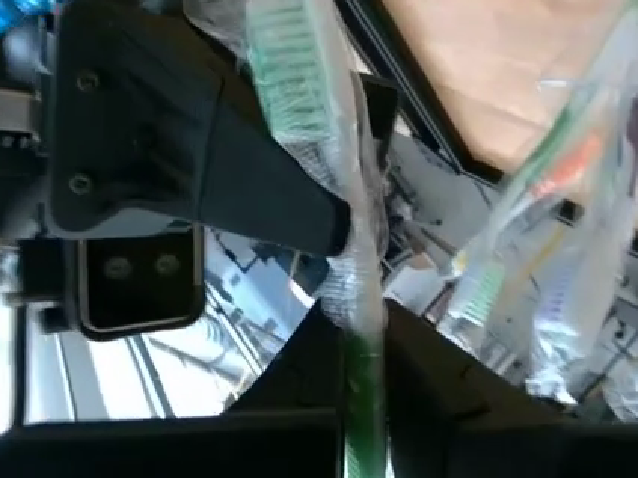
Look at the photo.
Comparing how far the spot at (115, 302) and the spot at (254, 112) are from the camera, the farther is the spot at (115, 302).
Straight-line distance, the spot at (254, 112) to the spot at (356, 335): 2.0 in.
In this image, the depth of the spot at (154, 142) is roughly 4.8 in.
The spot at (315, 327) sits 3.5 in from the camera.
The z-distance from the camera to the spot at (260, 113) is 4.1 in.
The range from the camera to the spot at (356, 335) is 3.4 in.
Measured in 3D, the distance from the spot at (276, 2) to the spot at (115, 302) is 4.8 in.
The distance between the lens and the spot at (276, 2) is 3.6 in.
